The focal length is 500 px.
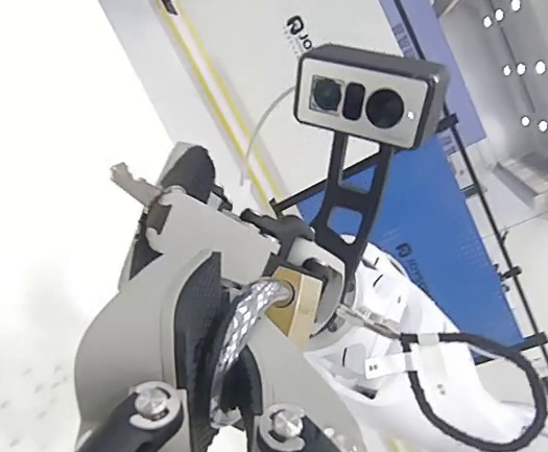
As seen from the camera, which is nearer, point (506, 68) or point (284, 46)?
point (284, 46)

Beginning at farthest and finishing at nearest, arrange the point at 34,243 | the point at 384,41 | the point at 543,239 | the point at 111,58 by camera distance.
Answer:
the point at 543,239 → the point at 384,41 → the point at 111,58 → the point at 34,243

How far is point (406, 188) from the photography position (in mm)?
3089

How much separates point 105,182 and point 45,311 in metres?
0.19

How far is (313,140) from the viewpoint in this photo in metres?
3.31

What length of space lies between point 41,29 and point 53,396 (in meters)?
0.38

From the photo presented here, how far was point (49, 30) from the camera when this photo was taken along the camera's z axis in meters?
0.54

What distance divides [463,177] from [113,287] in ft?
9.90

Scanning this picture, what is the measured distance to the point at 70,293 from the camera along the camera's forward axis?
0.40m

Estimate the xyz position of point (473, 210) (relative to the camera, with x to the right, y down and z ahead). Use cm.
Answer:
(121.4, -8.8, 318.6)

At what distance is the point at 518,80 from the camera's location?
7005mm

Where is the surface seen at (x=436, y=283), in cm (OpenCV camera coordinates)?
(100.9, 35.9, 316.4)

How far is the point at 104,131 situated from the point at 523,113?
7.51 metres

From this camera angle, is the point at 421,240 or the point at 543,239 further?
the point at 543,239

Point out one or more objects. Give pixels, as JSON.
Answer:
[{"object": "key", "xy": [126, 180]}]

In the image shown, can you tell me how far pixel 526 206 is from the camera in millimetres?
6465

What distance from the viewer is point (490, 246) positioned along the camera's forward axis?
3281 mm

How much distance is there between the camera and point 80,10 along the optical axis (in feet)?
2.03
